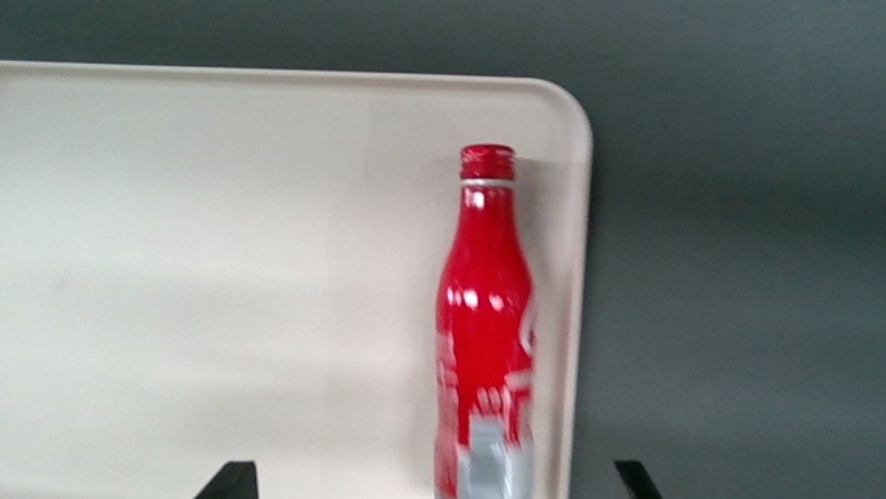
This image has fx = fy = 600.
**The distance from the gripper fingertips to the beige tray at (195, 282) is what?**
0.260 m

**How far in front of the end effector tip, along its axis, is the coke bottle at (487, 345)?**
0.156 m

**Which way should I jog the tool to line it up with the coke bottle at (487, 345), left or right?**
right

